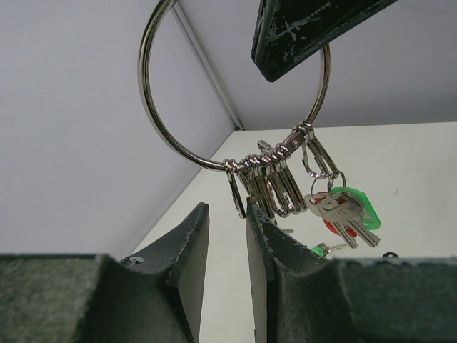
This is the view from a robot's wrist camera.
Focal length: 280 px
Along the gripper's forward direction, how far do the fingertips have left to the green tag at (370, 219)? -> roughly 0.8 cm
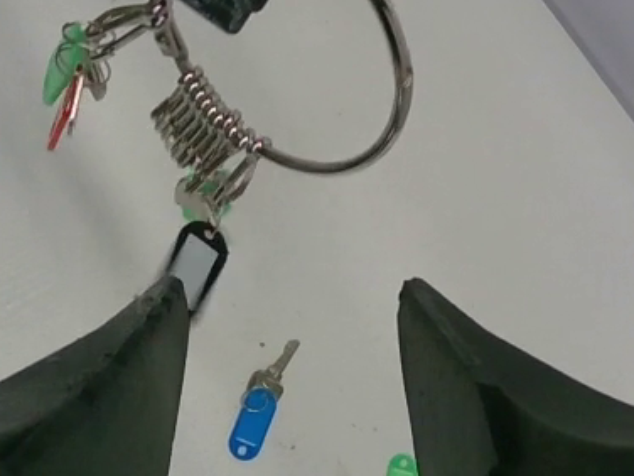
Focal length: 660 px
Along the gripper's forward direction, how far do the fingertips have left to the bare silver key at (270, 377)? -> roughly 12.3 cm
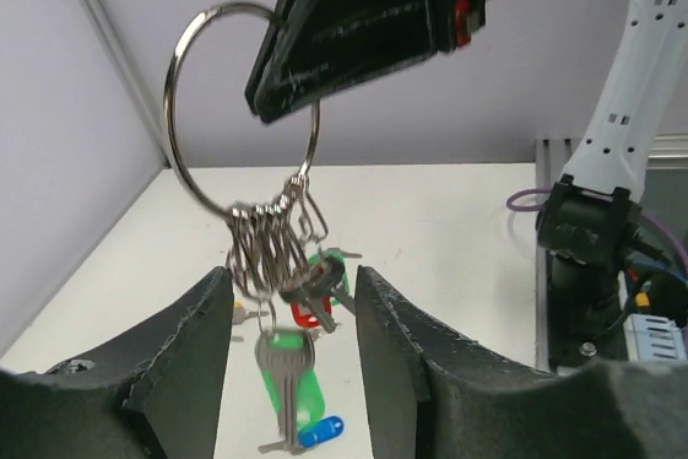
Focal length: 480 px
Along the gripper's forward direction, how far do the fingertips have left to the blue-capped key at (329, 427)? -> roughly 6.7 cm
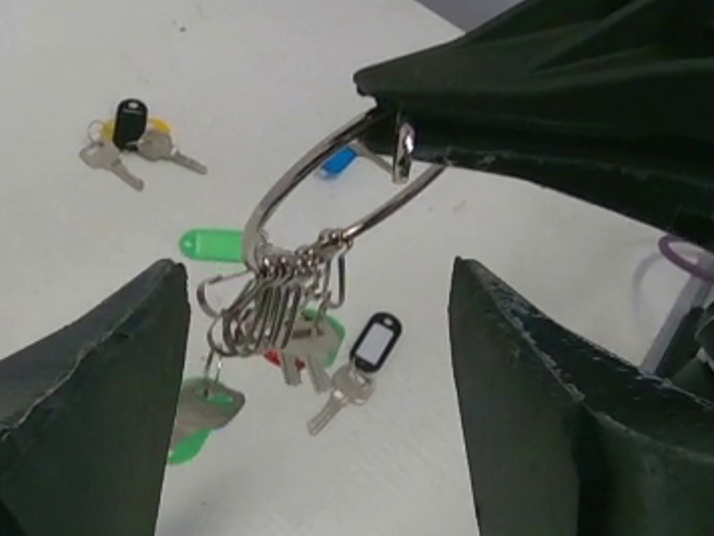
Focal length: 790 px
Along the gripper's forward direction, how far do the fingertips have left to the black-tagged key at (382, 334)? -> roughly 16.5 cm
